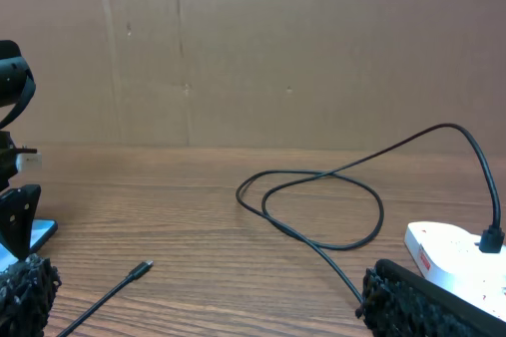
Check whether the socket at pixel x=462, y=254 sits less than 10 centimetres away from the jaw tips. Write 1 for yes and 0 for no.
0
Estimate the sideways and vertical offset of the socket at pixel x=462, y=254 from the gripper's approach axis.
right by 21.1 centimetres / down by 11.9 centimetres
